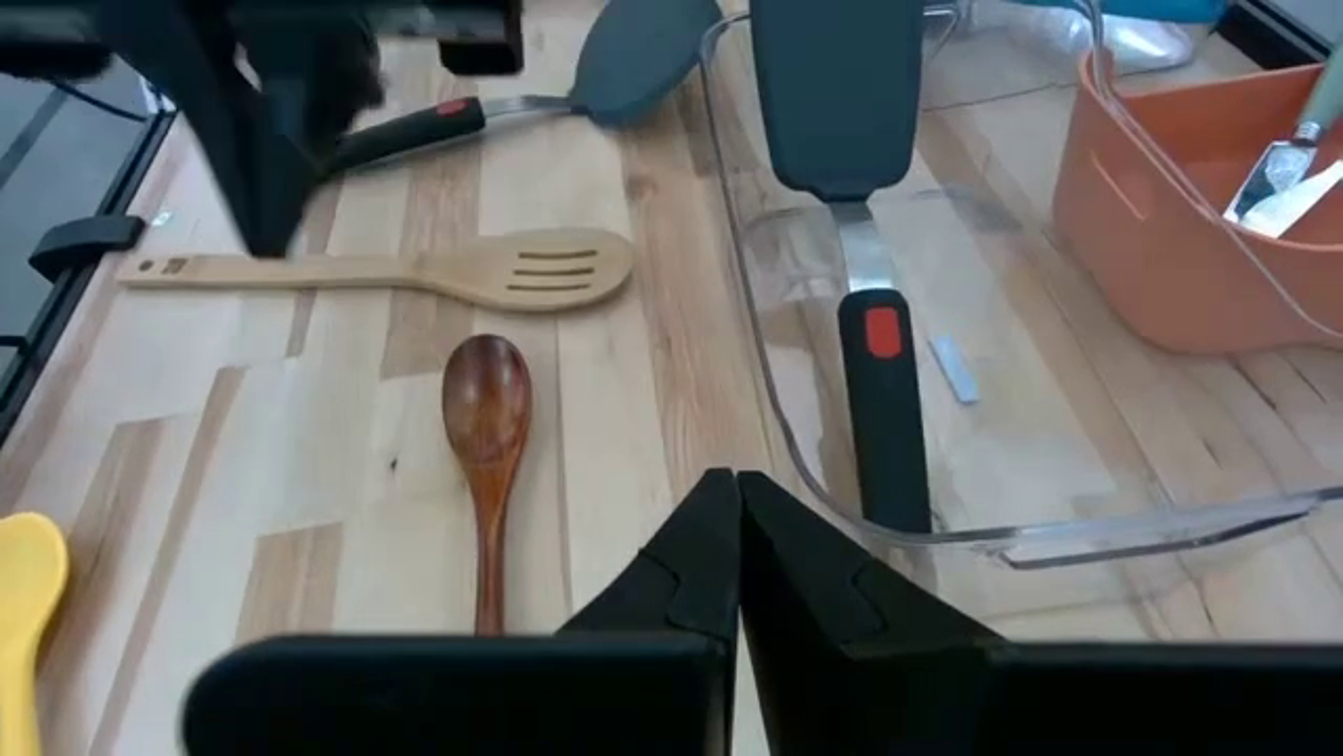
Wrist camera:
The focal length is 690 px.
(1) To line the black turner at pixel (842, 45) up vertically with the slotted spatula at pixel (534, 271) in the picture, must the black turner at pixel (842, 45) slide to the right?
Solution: no
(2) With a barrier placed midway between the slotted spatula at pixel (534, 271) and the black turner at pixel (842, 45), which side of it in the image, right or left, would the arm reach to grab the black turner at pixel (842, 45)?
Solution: right
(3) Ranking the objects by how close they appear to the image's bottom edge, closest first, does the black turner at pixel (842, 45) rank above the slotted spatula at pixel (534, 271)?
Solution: no
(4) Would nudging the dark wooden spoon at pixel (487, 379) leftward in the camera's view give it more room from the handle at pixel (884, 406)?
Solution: yes
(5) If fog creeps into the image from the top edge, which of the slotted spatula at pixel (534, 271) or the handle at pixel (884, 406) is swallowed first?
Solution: the slotted spatula
